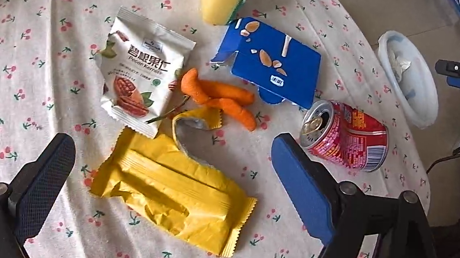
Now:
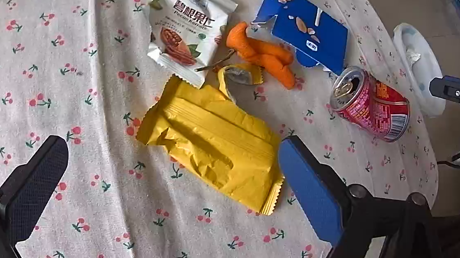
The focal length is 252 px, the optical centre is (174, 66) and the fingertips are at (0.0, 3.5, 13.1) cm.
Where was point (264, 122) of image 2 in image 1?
[219, 171]
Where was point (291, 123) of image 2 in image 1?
[254, 165]
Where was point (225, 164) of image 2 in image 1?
[179, 212]
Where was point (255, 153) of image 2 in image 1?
[208, 202]
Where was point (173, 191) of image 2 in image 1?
[132, 236]
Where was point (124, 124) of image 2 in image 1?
[82, 176]
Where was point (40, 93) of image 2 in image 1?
[7, 146]
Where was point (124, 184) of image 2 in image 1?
[85, 231]
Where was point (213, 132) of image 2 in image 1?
[165, 184]
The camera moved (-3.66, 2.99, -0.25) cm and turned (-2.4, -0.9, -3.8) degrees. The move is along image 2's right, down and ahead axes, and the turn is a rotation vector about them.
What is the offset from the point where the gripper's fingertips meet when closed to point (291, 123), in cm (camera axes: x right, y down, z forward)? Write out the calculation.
Same point in image 1: (254, 165)
Lens distortion: too large to triangulate
Estimated depth ~ 19.6 cm
Right of the camera ~ 10.1 cm
Down from the camera ~ 5.0 cm
Offset = (right, down, depth) - fingertips = (10.1, 5.0, 19.6) - (0.0, 3.5, 13.1) = (10.1, 1.5, 6.5) cm
Would closing now pinch that exact spot? no
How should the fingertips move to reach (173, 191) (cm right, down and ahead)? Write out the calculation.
Same point in image 1: (132, 236)
Lens distortion: too large to triangulate
Estimated depth ~ 16.2 cm
Right of the camera ~ -0.1 cm
Down from the camera ~ 8.8 cm
Offset = (right, down, depth) - fingertips = (-0.1, 8.8, 16.2) - (0.0, 3.5, 13.1) = (-0.1, 5.3, 3.1) cm
Would closing now pinch that exact spot? no
